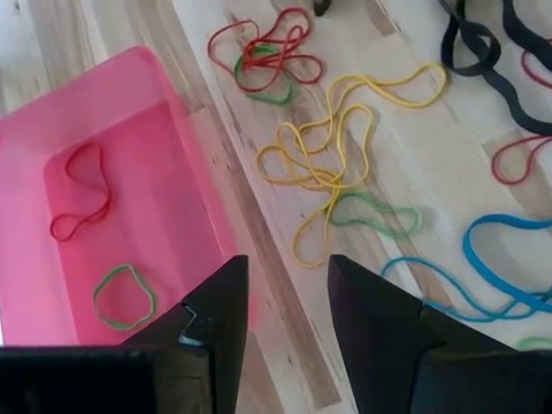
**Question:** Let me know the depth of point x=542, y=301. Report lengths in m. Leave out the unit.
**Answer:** 0.27

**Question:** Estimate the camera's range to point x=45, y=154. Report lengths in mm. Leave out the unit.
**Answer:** 377

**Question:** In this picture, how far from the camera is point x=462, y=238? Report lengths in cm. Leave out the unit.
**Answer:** 29

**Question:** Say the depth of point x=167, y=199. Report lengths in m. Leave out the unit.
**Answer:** 0.35

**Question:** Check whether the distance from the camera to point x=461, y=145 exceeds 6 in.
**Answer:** yes

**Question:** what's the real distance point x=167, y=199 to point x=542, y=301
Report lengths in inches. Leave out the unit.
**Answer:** 12

